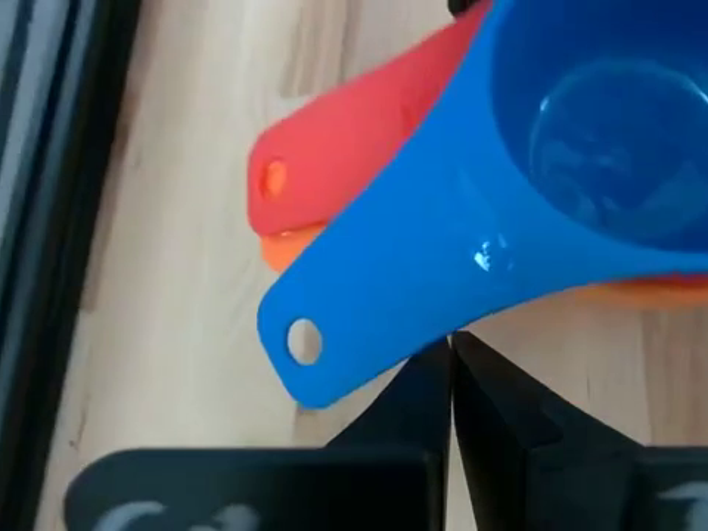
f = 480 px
The camera sees the blue measuring cup at (620, 148) at a depth of four inches.
Point (2, 334) has a depth from the camera of seven inches.
Of point (291, 145) and point (49, 331), the camera is closer to point (291, 145).
The distance between the lens and point (22, 310) is seven inches.
Point (522, 241) appears at a camera distance of three inches.
